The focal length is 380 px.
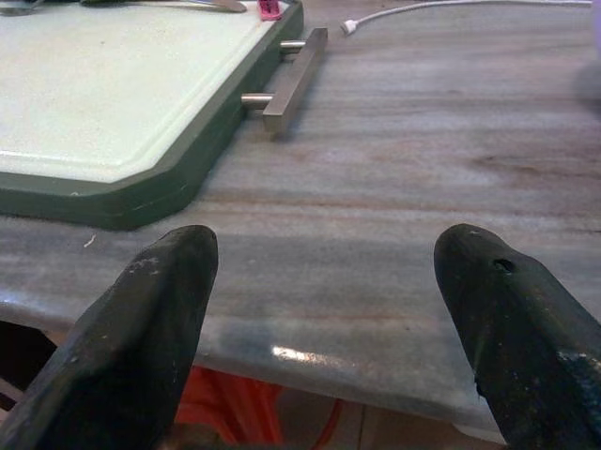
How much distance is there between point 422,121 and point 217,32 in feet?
0.515

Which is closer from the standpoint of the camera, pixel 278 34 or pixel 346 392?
pixel 346 392

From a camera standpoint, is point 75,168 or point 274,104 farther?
point 274,104

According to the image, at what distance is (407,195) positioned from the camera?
16.0 centimetres

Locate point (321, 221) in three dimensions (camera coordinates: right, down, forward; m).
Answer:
(0.006, -0.002, 0.152)

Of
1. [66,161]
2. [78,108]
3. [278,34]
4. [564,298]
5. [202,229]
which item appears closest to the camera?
[564,298]

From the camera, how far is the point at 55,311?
0.420ft

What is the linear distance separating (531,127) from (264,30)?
17.7cm

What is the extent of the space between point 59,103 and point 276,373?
17.9 cm

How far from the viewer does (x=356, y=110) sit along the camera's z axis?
0.211 meters

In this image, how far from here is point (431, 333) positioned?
11.7cm

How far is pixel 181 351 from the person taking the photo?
77mm

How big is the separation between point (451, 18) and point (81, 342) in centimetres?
35.1

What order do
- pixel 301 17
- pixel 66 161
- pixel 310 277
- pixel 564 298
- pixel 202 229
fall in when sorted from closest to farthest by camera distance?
pixel 564 298 < pixel 202 229 < pixel 310 277 < pixel 66 161 < pixel 301 17

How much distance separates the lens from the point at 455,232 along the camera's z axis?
9.7cm

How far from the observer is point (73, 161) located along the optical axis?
0.512 ft

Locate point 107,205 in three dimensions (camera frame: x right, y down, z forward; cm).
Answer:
(-7.4, -0.7, 14.1)

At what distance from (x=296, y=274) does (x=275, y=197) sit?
0.138 ft

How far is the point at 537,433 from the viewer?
2.41 inches

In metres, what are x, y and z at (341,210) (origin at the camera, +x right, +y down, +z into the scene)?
(0.015, -0.006, 0.156)

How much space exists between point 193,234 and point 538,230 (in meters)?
0.124

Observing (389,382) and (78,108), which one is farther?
(78,108)

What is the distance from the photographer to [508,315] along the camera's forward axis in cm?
6.9
